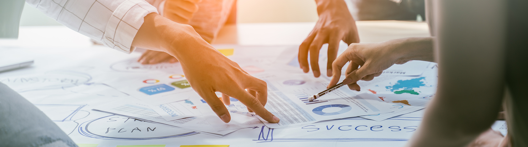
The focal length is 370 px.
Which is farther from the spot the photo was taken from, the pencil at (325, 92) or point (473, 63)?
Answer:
the pencil at (325, 92)
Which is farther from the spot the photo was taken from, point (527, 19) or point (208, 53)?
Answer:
point (208, 53)
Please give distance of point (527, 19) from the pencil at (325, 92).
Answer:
roughly 365 millimetres
